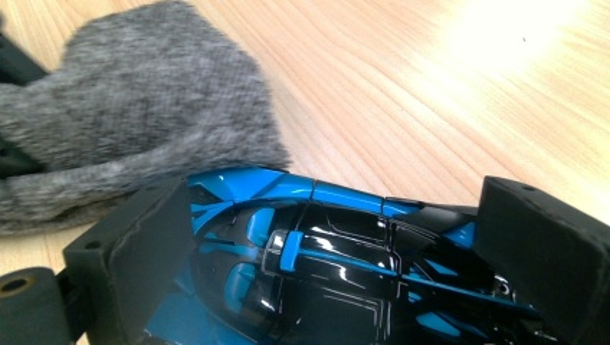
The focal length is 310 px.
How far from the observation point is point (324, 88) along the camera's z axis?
0.558 feet

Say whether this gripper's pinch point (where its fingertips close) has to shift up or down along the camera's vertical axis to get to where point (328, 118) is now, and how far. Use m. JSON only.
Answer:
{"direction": "up", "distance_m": 0.036}

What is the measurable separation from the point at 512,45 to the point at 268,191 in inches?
7.33

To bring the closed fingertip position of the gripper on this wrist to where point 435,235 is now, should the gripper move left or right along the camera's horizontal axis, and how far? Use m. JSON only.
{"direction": "right", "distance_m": 0.030}

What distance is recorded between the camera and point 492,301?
0.240 feet

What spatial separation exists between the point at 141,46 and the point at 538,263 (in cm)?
14.6

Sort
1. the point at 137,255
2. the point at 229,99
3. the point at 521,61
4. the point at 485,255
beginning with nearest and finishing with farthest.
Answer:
the point at 137,255 < the point at 485,255 < the point at 229,99 < the point at 521,61

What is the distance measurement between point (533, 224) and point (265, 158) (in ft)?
0.254

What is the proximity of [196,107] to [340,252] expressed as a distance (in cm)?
7.4

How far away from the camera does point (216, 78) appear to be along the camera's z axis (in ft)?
0.390

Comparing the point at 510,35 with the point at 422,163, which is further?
the point at 510,35

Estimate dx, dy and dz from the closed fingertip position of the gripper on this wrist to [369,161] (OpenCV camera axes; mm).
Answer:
(21, -13, 30)

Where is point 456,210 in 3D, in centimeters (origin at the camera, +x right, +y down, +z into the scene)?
(4.6, 1.1, 9.4)

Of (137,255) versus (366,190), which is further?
(366,190)

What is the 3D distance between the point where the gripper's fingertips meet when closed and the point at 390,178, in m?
0.039

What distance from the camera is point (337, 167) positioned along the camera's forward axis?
5.56 inches

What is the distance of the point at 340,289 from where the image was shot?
0.078 m

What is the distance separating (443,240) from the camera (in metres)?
0.086

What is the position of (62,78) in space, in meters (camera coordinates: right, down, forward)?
(-0.088, -0.035, 0.113)

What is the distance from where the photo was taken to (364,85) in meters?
0.171

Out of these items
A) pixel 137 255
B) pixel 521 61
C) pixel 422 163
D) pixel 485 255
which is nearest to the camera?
pixel 137 255

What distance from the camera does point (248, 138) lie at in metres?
0.111

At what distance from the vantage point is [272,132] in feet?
0.360

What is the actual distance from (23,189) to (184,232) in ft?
0.230

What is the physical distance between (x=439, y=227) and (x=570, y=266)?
3.2 centimetres

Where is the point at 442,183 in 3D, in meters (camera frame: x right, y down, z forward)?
(0.061, 0.004, 0.136)
